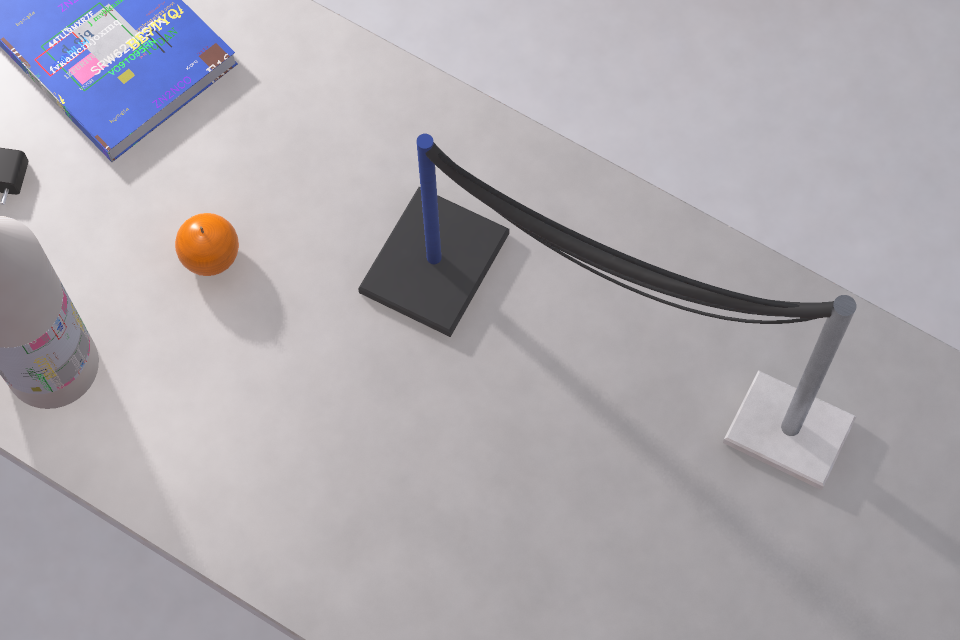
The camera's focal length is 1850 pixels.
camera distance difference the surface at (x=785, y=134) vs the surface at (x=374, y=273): 2.6ft
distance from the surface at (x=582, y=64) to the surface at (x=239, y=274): 3.1ft
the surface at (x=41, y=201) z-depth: 5.9ft
